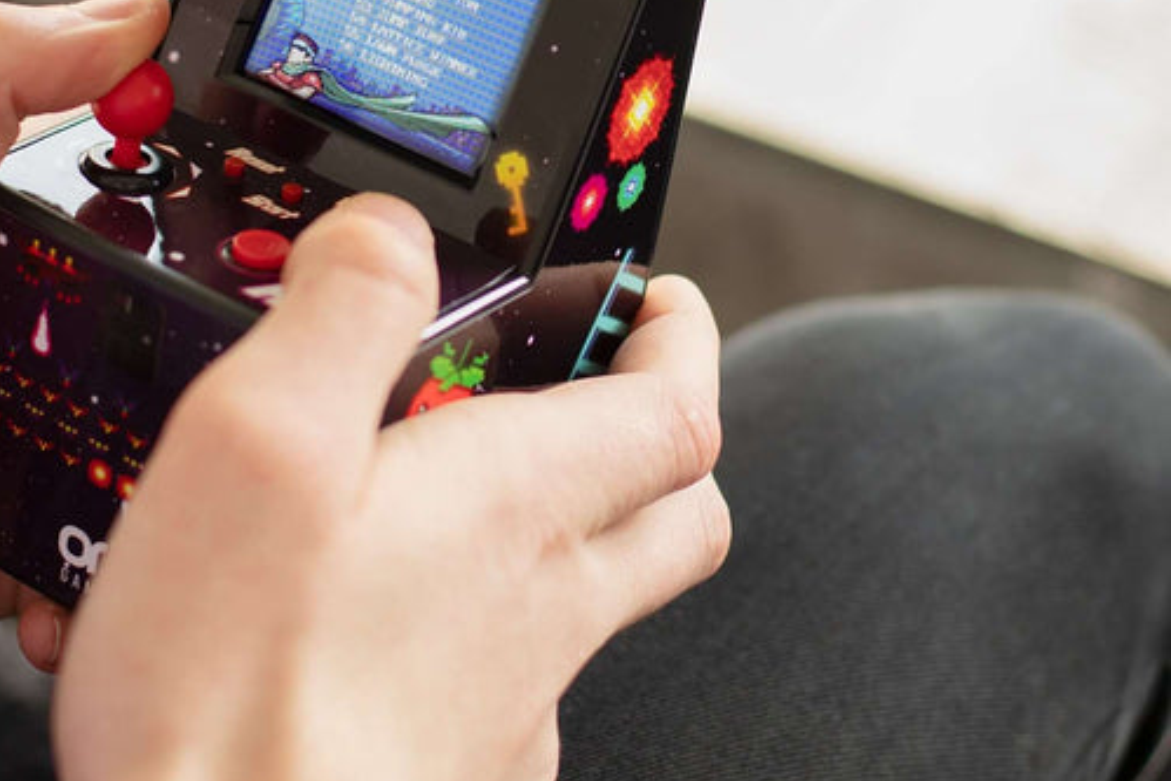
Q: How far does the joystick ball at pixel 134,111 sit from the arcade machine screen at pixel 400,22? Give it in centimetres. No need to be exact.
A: My estimate is 5 cm.
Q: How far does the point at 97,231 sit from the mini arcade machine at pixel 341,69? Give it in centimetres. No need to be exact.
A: My estimate is 5 cm.
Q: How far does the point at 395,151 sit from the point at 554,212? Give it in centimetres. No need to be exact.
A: My estimate is 3 cm.
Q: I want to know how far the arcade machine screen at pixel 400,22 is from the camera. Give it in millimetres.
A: Roughly 477 mm.
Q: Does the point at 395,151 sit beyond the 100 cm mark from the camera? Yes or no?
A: no
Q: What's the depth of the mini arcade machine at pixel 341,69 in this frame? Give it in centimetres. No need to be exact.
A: It's roughly 48 cm from the lens.
